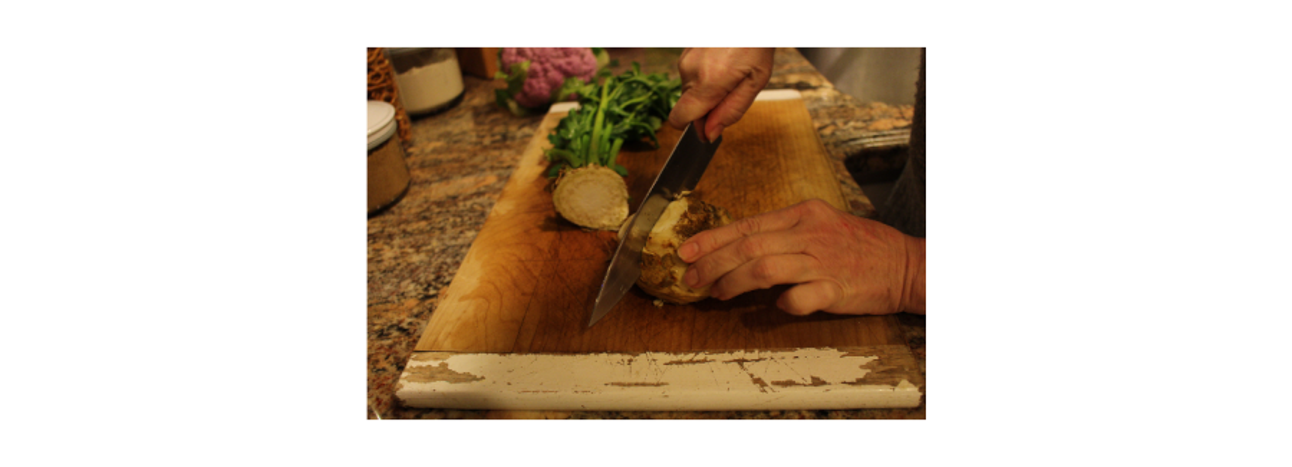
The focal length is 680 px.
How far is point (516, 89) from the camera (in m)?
1.050
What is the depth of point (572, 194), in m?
0.693
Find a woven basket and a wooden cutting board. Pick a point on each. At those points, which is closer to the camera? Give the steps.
Woven basket: pixel (385, 86), depth ≈ 88.4 cm
Wooden cutting board: pixel (646, 341), depth ≈ 54.8 cm
Comparison: 54.8 < 88.4
Closer to the camera: wooden cutting board
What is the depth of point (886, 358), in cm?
51.6
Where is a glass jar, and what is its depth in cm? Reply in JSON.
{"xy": [384, 158], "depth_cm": 75.7}
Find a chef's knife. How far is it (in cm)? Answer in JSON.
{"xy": [651, 211], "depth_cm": 61.0}
